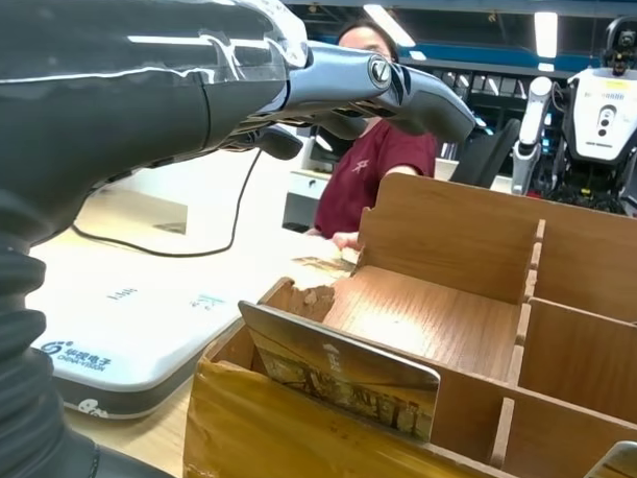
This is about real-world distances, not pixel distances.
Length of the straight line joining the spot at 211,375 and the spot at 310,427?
About 3.8cm, straight-line.
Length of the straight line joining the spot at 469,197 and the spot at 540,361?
About 10.4cm, straight-line.
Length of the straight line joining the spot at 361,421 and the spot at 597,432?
About 7.0cm, straight-line.
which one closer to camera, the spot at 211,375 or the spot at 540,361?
The spot at 211,375 is nearer the lens.
